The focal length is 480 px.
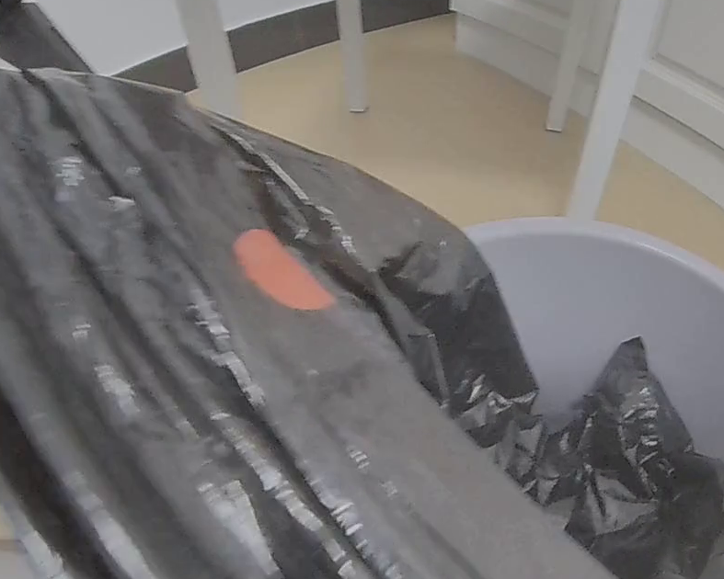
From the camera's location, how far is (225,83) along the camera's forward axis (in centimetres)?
42.5

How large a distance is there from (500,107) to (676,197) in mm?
333

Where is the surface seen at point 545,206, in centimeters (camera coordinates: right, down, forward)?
(24.0, -11.5, 60.4)

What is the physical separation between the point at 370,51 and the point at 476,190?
55.2 cm

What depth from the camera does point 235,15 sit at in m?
0.94

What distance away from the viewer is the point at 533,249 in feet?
0.73

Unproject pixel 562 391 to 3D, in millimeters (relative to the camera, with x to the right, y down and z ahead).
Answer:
(121, 60, 266)

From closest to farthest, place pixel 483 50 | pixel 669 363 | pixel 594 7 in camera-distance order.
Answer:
pixel 669 363 < pixel 594 7 < pixel 483 50

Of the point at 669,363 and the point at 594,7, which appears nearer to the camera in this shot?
the point at 669,363

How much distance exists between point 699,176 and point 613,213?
0.562 ft

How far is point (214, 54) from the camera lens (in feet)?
1.32

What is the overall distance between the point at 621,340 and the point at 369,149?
0.56m

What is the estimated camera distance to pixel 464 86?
849 millimetres

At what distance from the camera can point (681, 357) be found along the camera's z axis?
21.0 cm

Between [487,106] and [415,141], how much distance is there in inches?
6.71

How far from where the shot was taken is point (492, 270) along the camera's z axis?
0.23m

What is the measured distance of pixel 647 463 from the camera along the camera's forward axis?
0.21 meters

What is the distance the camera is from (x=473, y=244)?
0.20m

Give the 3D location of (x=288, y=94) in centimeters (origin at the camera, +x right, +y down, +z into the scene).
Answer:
(-14.3, -37.0, 89.3)

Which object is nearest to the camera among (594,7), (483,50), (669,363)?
(669,363)

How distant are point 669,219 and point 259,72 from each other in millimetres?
840
